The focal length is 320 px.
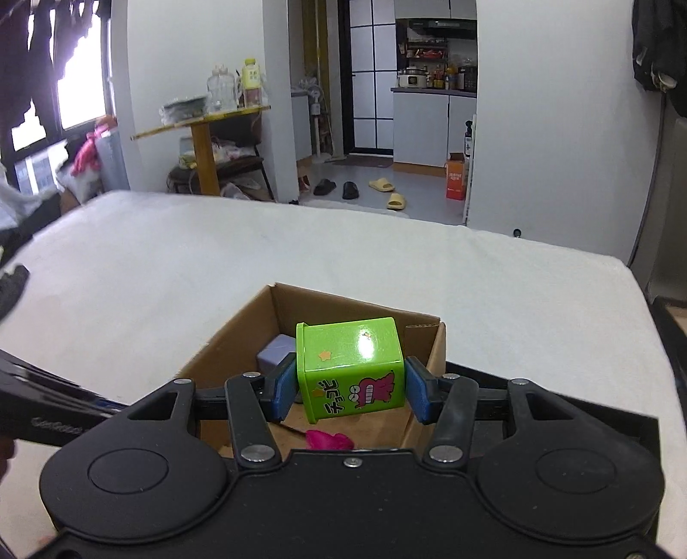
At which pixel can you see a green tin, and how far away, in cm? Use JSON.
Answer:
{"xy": [350, 370], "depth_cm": 11.7}

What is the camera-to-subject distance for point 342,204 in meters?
1.904

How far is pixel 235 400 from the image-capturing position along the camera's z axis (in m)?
0.078

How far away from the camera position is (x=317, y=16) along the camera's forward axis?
2.379 meters

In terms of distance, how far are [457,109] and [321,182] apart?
122.7 cm

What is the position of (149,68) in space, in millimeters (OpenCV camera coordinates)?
(-1091, -1140, 1141)

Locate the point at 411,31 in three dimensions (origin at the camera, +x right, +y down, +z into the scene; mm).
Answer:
(524, -2338, 2262)

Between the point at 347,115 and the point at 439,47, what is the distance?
1196mm

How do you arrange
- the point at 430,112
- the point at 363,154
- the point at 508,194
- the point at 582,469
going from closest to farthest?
the point at 582,469 → the point at 508,194 → the point at 430,112 → the point at 363,154

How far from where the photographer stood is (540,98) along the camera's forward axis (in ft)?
3.349

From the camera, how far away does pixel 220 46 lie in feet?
4.551

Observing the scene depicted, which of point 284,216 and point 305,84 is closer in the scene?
point 284,216

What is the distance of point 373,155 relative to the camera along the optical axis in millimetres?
3102

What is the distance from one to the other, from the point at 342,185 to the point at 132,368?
7.017 ft

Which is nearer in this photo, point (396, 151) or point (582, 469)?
point (582, 469)

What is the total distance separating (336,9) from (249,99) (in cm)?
250.9

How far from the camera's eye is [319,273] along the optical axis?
46.8 cm

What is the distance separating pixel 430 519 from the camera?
4.0 cm
